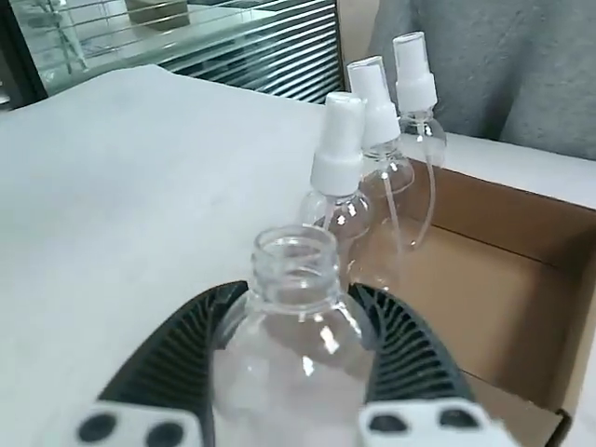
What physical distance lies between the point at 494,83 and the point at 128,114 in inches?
16.74

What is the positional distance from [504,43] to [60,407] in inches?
19.03

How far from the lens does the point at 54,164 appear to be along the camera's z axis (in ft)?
1.36

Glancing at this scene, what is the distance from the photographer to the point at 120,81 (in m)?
0.60

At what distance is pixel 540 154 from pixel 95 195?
0.43 m

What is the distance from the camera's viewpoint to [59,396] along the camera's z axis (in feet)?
0.74

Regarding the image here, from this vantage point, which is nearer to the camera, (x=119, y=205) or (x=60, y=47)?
(x=119, y=205)

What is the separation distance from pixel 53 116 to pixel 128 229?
0.28 metres

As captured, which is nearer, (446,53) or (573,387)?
(573,387)

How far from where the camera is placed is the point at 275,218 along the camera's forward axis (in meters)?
0.34

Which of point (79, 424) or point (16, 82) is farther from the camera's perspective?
point (16, 82)

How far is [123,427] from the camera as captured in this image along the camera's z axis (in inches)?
2.79

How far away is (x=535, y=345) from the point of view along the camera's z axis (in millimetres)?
238

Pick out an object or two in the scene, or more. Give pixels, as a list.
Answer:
- bottle (293, 308)

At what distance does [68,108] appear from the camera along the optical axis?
527mm

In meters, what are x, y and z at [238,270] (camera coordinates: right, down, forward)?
(-0.047, 0.033, 0.293)

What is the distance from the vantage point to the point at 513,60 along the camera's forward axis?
43.5 cm

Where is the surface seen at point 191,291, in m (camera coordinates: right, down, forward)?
(-0.076, 0.045, 0.279)
